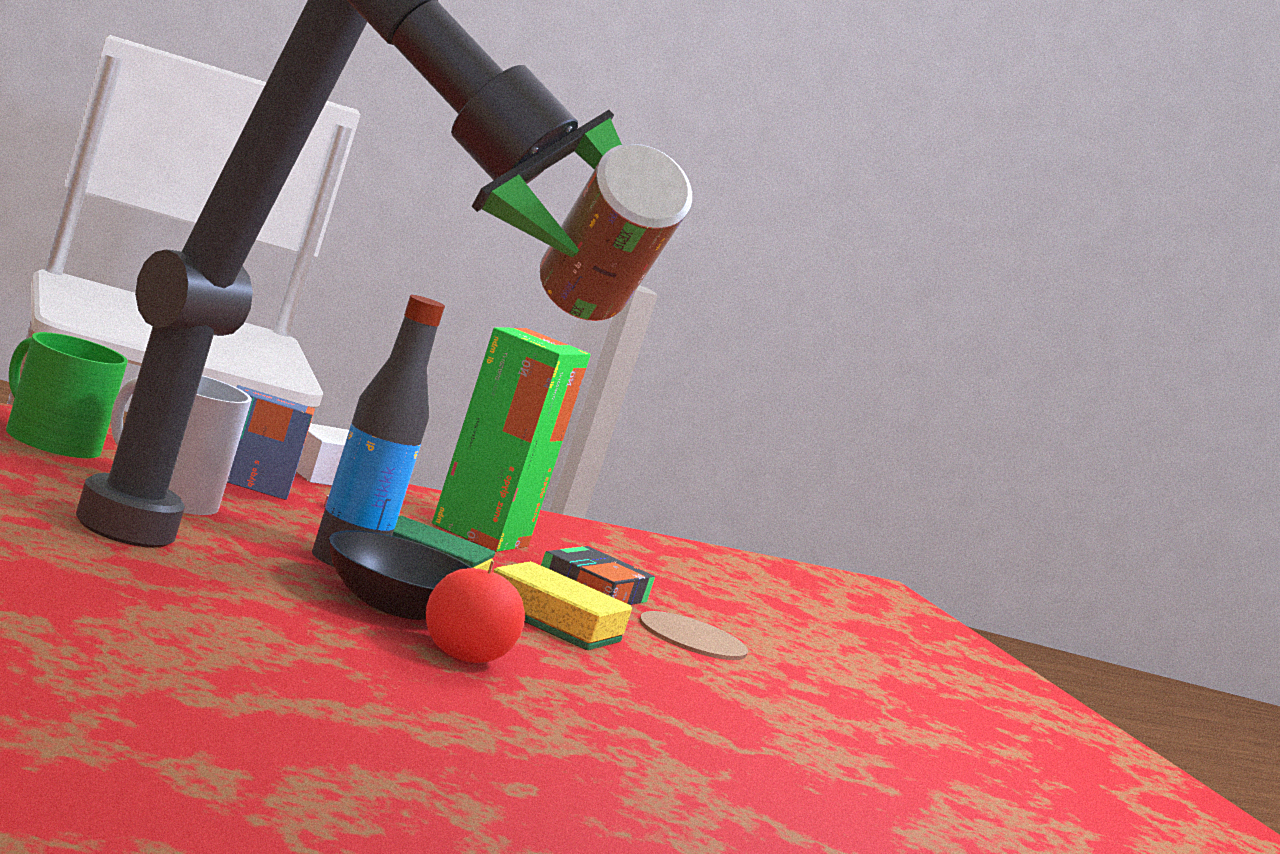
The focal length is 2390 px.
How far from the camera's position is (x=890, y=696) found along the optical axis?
214.6 centimetres

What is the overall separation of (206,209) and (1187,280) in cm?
414.8

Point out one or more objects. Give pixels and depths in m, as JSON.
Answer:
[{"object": "box", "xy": [510, 438], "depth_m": 2.185}]

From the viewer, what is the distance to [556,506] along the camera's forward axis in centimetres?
488.1

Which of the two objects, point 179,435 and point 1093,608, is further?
point 1093,608

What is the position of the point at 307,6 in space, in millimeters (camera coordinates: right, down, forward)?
(-245, -309, 1757)

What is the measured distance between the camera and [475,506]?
220.2cm

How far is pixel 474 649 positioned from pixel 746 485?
3.698 metres

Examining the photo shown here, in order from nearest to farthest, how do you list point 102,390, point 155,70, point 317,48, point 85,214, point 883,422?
point 317,48, point 102,390, point 155,70, point 85,214, point 883,422

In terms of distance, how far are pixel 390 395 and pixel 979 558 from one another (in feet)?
12.714

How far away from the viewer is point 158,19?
4909mm

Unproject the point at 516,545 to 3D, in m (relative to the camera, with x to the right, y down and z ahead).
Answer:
(-0.115, 0.111, 2.229)

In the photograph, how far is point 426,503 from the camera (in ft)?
7.523

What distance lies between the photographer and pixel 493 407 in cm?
219.1

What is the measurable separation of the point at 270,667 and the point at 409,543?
319mm

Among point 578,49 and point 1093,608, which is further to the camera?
point 1093,608

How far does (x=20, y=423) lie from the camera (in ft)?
6.684

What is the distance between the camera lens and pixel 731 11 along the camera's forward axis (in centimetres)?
519.7
